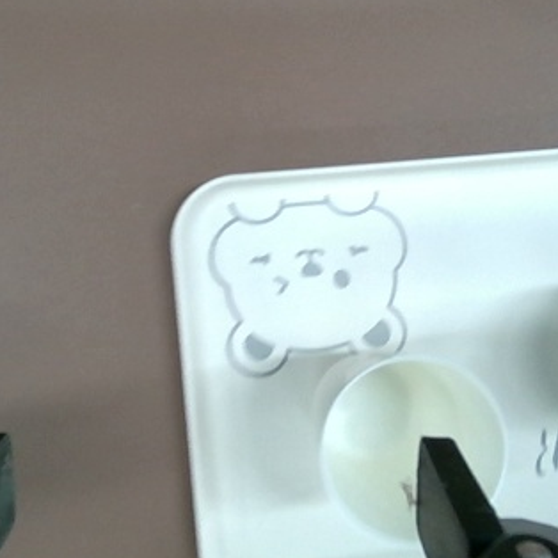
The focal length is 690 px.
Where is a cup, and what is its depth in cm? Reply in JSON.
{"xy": [381, 406], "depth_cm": 35.7}
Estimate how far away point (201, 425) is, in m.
0.35
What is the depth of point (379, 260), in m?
0.36
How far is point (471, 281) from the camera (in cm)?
36.6
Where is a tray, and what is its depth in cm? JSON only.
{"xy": [478, 263], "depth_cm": 36.7}
